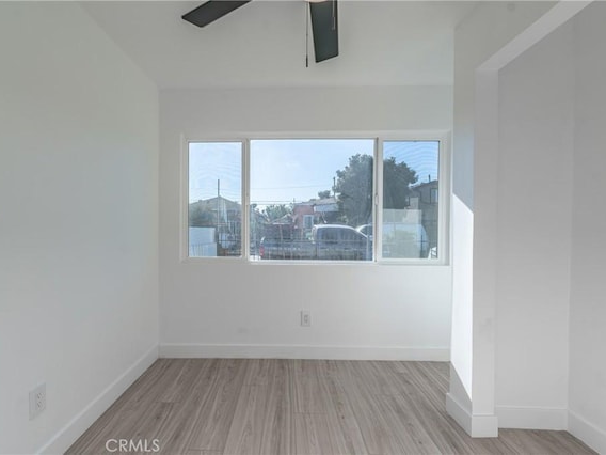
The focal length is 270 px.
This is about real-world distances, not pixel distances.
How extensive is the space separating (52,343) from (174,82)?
226 centimetres

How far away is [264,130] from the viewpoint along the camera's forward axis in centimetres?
265

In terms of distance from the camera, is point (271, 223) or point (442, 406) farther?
point (271, 223)

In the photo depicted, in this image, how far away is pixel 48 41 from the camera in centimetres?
141

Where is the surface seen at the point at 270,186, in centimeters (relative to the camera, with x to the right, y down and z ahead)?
(-34, -42, 276)

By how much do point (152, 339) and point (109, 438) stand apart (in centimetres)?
96

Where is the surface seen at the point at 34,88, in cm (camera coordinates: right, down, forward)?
(-136, -70, 133)

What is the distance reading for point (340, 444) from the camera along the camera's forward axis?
161 centimetres

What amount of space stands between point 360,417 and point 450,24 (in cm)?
270

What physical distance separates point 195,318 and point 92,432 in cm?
109

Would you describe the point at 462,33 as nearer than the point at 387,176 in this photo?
Yes

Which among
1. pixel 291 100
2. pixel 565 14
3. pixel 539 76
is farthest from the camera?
pixel 291 100

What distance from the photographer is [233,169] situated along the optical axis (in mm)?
2756

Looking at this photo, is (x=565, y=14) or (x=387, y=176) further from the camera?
(x=387, y=176)

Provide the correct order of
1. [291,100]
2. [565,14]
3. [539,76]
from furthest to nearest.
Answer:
[291,100] > [539,76] > [565,14]

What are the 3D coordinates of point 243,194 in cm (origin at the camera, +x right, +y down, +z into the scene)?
(-61, -33, 274)

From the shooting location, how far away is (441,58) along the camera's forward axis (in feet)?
7.23

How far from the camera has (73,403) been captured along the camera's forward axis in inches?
61.9

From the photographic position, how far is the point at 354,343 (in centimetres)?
267

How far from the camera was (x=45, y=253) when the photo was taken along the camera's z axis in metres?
1.38

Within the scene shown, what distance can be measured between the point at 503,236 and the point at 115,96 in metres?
2.85

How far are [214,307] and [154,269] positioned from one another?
68cm

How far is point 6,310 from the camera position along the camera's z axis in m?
1.19
